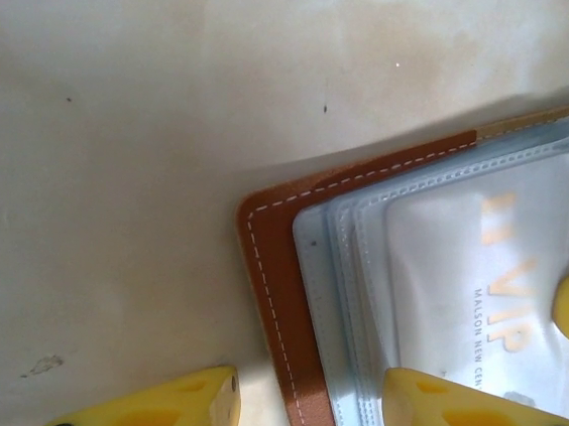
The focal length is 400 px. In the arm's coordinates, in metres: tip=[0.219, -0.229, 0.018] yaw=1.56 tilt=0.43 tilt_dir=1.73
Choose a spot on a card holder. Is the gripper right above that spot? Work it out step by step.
Card holder: pixel (277, 288)
Spot straight below the gripper: (312, 385)
Error right in the image ≈ -0.007 m
Error up in the image ≈ 0.028 m
Image right, in the arm's axes = (cos(yaw), sin(yaw)) = (cos(1.56), sin(1.56)) = (0.011, 1.000)
Image up, in the arm's axes = (-sin(yaw), cos(yaw)) = (-1.000, 0.011)
Move = error right × image right + error up × image up = -0.007 × (0.011, 1.000) + 0.028 × (-1.000, 0.011) = (-0.028, -0.007) m
Target = tip + move = (0.219, -0.229) + (-0.028, -0.007) = (0.191, -0.236) m
Distance to move = √((-0.028)² + (-0.007)²) = 0.029 m
Lined up (within 0.02 m)? 0.029 ≥ 0.02, so no
